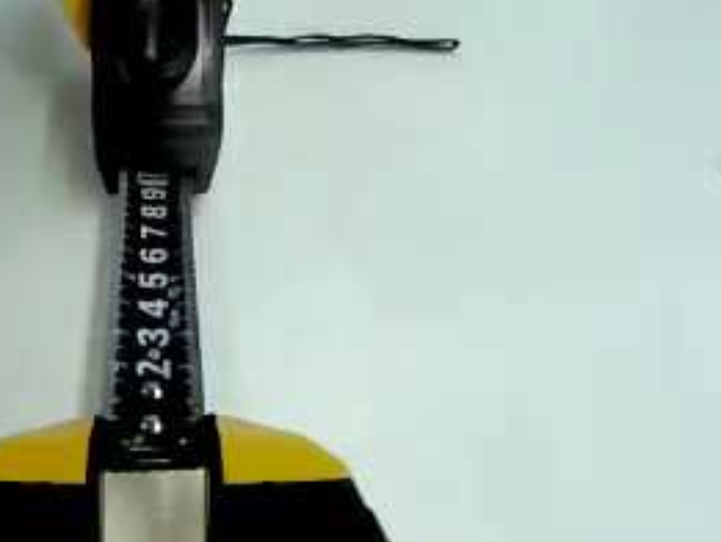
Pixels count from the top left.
Looking through the camera, pixel <285, 286> is about 19.4 centimetres away.
Seen from the camera, pixel <465, 181> lies at a depth of 25.5 centimetres.
From the viewpoint of this photo, pixel <330, 6> is 34.7 centimetres away.
Measured from the camera, pixel <34, 322> is 15.9 centimetres away.
Of pixel <553, 153> and pixel <562, 435>, the one in front from the camera's view is pixel <562, 435>.
From pixel <285, 286> to pixel <330, 6> it is 22.9 centimetres.
Looking through the camera, pixel <424, 42> is about 33.0 centimetres away.
Pixel <424, 42> and pixel <465, 181> sit about 12.0 centimetres from each other.
